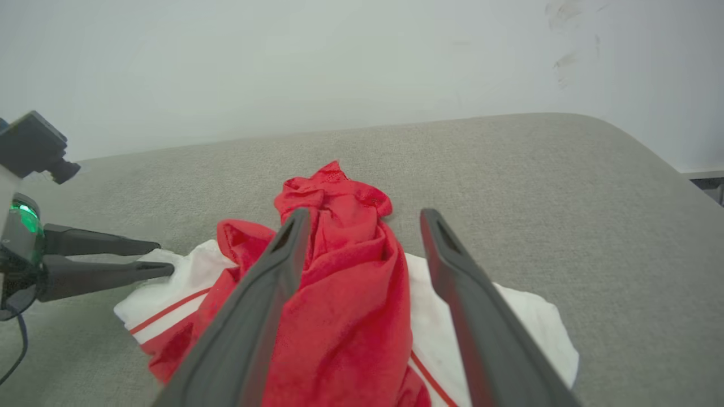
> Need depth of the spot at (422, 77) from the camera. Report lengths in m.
~0.554 m
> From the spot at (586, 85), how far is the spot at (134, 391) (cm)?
~80.4 cm
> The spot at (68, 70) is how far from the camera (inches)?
~22.6 in
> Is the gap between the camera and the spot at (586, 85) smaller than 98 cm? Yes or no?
yes
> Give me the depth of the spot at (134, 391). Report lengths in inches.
~7.2 in
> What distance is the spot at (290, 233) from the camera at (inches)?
~3.7 in
